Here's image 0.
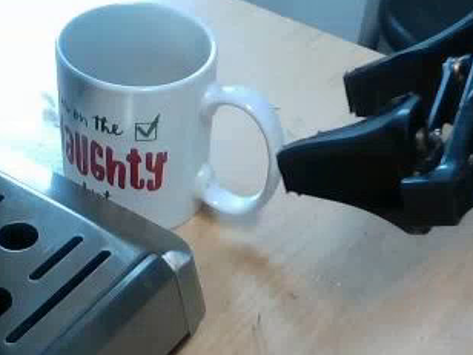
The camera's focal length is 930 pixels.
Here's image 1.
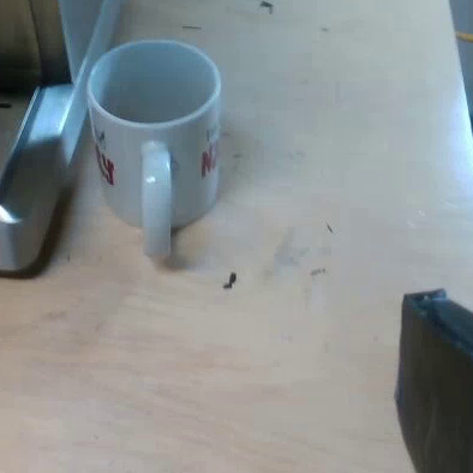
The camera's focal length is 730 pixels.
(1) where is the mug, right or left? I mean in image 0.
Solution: left
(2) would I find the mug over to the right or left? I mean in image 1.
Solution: left
